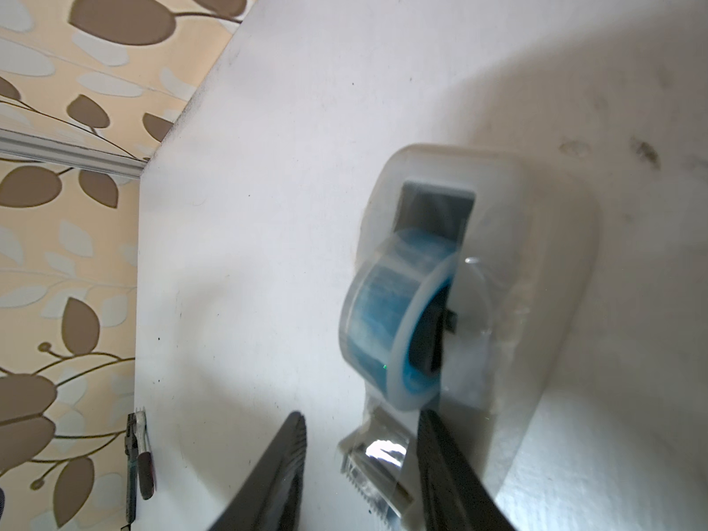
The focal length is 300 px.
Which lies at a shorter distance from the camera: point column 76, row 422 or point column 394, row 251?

Point column 394, row 251

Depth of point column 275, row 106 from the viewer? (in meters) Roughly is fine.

0.24 metres

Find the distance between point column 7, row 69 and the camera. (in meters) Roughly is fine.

0.40 metres

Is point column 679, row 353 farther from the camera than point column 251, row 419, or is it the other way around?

Point column 251, row 419

